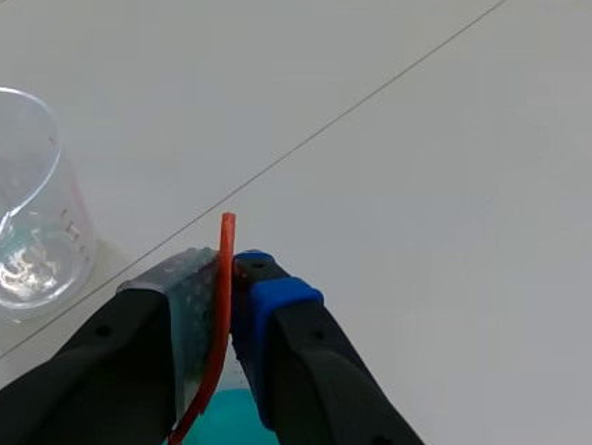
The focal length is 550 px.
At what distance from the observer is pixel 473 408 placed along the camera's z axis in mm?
268

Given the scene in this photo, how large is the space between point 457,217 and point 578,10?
227 mm

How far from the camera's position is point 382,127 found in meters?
0.363

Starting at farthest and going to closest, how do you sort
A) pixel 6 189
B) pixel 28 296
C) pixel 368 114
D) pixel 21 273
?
1. pixel 368 114
2. pixel 6 189
3. pixel 28 296
4. pixel 21 273

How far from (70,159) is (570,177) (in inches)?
12.36

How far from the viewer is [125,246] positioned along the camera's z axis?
0.308 m

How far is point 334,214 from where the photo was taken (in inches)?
12.82

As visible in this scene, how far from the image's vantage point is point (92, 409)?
74 millimetres

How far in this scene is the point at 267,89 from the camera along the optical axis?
14.84 inches

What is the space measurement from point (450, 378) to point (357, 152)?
0.151 meters

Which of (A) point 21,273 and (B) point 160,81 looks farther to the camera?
(B) point 160,81

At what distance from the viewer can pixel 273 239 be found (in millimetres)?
315

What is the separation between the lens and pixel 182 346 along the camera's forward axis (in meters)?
0.107

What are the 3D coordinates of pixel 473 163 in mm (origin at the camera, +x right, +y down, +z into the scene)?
(112, -37, 350)

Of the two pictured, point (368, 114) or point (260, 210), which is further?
point (368, 114)

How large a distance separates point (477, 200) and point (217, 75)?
19.3cm

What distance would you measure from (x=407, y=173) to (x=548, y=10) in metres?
0.202

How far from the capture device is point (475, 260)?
1.027ft

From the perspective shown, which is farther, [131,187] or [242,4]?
[242,4]

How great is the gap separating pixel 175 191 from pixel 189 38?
135 millimetres

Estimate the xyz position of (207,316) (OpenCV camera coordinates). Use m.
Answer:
(-0.020, 0.021, 0.119)

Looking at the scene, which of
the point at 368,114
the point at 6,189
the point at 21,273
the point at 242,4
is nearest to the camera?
the point at 21,273

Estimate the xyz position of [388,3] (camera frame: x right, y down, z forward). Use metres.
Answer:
(0.071, -0.168, 0.430)
